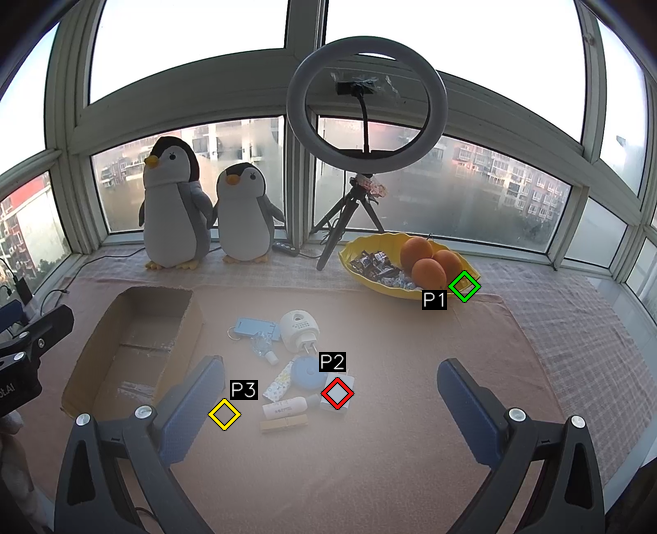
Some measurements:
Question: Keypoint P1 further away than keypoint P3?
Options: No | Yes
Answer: Yes

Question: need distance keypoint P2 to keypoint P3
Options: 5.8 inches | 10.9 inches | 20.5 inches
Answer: 5.8 inches

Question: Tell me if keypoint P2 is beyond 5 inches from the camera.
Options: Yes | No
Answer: Yes

